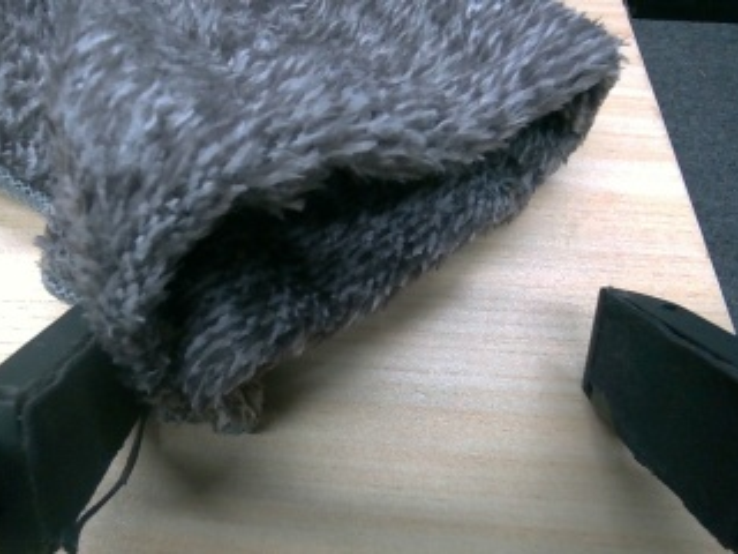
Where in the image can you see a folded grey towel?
(298, 174)

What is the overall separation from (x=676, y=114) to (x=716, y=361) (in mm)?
1186

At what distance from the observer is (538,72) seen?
0.080 meters

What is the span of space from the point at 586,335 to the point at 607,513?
0.110 ft

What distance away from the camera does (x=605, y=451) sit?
0.316 ft

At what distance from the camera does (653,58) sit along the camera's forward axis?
1128 millimetres

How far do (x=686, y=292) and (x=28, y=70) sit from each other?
146 mm

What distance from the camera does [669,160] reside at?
0.132 meters

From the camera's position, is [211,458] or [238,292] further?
[211,458]

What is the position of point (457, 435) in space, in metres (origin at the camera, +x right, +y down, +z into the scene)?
(0.016, 0.030, 0.095)

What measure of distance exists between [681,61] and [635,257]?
126.1 centimetres

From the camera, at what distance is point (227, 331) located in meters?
0.065

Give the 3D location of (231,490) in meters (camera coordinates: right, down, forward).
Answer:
(-0.025, 0.038, 0.088)

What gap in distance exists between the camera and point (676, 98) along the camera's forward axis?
1072 millimetres

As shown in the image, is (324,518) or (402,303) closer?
(324,518)

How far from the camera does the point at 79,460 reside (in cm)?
6.0

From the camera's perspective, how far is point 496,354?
0.104 metres

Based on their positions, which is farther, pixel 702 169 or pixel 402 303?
pixel 702 169
